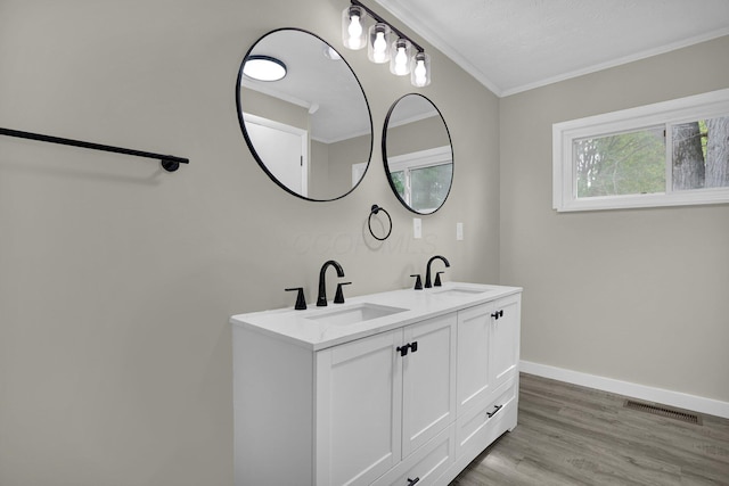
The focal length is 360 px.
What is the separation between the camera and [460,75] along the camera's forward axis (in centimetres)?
276

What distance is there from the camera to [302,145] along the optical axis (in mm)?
1651

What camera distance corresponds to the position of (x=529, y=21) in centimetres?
228

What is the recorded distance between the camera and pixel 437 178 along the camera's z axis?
2471 mm

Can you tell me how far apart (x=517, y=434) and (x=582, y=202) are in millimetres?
1866

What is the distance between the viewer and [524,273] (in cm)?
321

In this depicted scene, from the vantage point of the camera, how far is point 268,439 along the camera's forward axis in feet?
3.98

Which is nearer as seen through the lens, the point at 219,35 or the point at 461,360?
the point at 219,35

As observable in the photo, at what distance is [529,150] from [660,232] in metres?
1.15

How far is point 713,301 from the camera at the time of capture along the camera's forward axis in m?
2.42

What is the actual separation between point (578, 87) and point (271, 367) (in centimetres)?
315

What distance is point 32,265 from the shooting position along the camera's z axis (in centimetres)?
98

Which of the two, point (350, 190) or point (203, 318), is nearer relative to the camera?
point (203, 318)

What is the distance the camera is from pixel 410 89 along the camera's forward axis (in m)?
2.25

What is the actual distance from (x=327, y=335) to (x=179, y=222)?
25.4 inches

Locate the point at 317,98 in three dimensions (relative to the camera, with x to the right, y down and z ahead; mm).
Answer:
(-224, -684, 1720)

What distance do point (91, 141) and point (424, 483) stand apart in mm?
1689

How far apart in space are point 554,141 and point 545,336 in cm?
164

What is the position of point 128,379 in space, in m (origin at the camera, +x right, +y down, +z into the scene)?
(-0.74, 0.43, 1.14)

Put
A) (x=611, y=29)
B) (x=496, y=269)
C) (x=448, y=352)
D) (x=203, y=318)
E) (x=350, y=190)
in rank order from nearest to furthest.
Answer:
(x=203, y=318)
(x=448, y=352)
(x=350, y=190)
(x=611, y=29)
(x=496, y=269)

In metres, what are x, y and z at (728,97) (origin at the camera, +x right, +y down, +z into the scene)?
(2.35, -0.94, 2.35)

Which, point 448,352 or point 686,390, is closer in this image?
point 448,352

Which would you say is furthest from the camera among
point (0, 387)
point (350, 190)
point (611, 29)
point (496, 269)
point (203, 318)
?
point (496, 269)
